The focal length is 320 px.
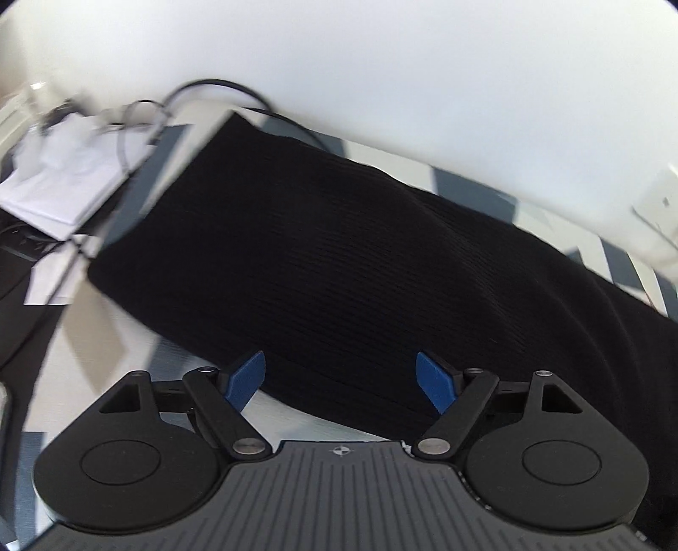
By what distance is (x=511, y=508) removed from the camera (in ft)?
0.12

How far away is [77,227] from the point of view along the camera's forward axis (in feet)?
0.65

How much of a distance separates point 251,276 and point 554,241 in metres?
0.30

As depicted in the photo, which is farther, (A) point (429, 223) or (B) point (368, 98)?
(B) point (368, 98)

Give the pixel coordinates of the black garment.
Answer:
(339, 262)

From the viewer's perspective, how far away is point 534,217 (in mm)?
294

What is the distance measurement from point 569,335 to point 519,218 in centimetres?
13.4

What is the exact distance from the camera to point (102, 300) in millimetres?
175

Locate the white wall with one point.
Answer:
[382, 63]

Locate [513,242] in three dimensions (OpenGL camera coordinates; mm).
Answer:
(148, 30, -239)

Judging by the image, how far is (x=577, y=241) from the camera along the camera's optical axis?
0.29 meters

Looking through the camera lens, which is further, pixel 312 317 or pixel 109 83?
pixel 109 83

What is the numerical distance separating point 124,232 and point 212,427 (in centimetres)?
20.1

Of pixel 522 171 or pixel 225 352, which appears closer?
pixel 225 352

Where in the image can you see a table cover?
(106, 343)

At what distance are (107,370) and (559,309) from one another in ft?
1.12

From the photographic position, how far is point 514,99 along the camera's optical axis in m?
0.23

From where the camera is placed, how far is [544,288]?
222 millimetres

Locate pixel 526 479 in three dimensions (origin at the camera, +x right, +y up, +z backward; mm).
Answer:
(36, -39, -44)

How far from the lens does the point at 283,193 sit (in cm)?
21.9
